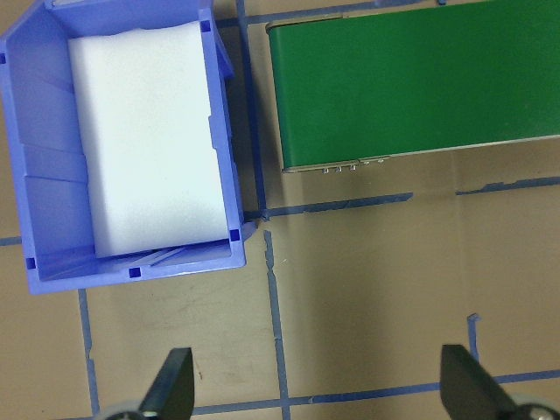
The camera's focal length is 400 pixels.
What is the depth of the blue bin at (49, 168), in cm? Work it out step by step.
Physical size ≈ 21.2 cm
Edges: (10, 152), (229, 121)
Apparent size = √((229 - 10)² + (152 - 121)²) = 221 px
Distance from the camera = focal length · physical size / apparent size = 400 · 21.2 / 221 = 38.4 cm
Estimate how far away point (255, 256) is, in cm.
50.2
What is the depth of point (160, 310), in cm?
50.8
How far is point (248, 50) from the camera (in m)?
0.494
